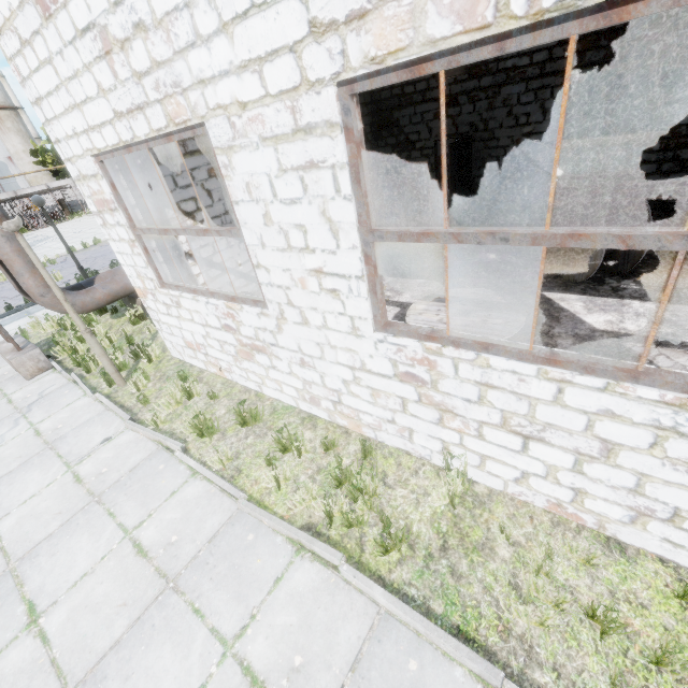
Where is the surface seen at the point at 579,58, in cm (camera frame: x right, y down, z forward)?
(554, -670, 808)

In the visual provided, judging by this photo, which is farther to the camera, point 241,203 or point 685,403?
point 241,203

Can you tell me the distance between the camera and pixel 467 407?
3.41 metres

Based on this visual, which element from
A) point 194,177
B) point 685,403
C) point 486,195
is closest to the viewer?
point 685,403

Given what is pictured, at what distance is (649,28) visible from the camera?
23.9 ft

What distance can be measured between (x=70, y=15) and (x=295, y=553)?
6.17 metres

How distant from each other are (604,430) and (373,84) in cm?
308

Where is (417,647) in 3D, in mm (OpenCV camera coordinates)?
(606, 2500, 2832)

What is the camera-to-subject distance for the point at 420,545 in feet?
11.4

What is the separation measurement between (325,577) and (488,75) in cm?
1184

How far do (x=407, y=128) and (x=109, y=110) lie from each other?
30.9 feet

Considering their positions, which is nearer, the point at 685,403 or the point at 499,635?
the point at 685,403

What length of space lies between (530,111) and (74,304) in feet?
41.6

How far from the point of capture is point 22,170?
7031 centimetres

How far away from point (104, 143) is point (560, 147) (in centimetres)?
1037

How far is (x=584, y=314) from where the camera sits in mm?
5523

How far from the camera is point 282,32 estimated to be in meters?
2.47

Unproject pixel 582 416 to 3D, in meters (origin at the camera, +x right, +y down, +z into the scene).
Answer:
(1.90, 0.58, 2.74)

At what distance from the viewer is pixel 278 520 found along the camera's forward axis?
12.6 ft

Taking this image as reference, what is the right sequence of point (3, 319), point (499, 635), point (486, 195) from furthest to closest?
point (3, 319) > point (486, 195) > point (499, 635)

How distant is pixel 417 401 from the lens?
3777mm

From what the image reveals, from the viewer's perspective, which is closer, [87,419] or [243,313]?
[243,313]

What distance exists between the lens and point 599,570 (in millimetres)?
3039
